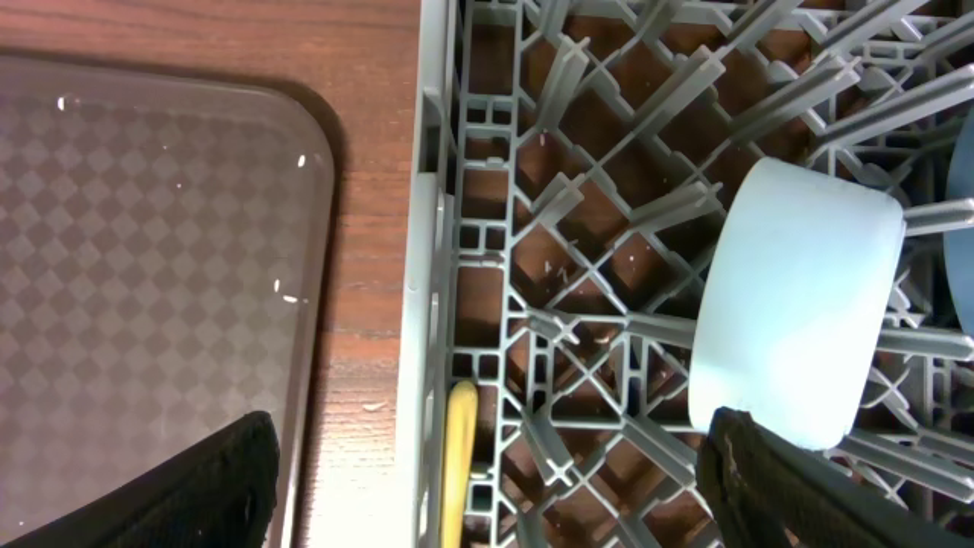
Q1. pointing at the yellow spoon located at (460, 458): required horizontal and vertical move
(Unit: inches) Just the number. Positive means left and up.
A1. +0.4, -4.4

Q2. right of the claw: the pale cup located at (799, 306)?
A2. Yes

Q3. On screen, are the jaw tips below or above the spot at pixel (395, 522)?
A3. Above

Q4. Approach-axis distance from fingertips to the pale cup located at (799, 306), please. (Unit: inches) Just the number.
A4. 2.6

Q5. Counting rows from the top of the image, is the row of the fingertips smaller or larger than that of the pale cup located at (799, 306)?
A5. Larger

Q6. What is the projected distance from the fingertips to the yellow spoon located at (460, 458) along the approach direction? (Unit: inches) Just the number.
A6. 4.3

